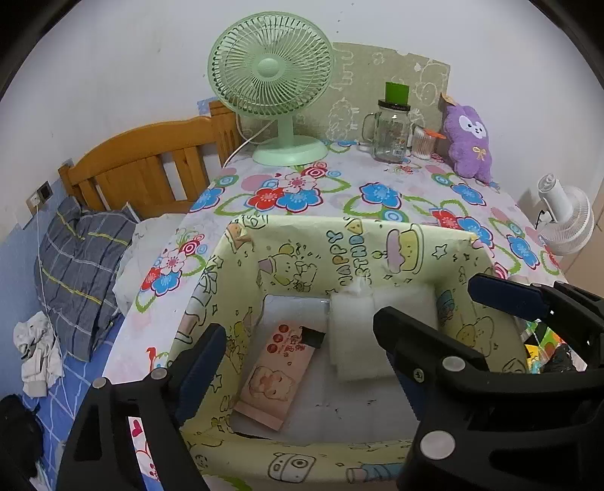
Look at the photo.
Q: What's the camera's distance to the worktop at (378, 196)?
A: 0.361 m.
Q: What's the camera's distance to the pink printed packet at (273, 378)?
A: 0.162 m.
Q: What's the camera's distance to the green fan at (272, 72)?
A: 0.272 m.
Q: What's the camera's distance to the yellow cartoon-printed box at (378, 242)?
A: 0.163 m.
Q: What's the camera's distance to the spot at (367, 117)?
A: 0.497 m.
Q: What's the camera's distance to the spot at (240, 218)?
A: 0.162 m.
